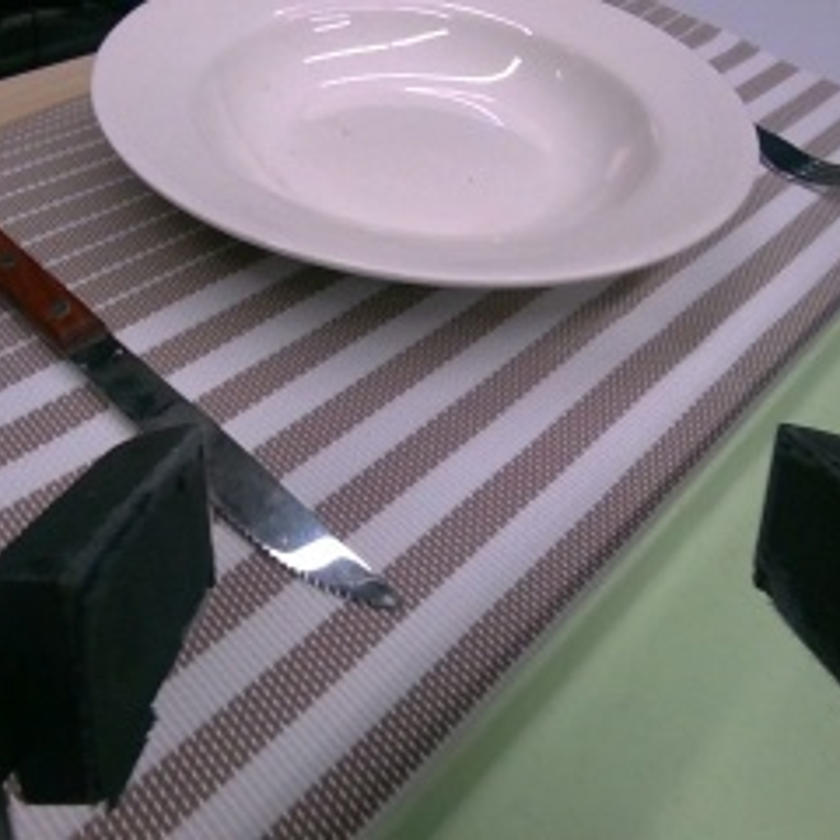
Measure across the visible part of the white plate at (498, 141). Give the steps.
Actual span ≈ 19.1 cm
Edges: (110, 143), (754, 143)
Span in the image = 754 - 110 = 644 px
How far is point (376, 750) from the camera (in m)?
0.14
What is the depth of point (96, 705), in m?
0.07
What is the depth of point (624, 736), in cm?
14.7
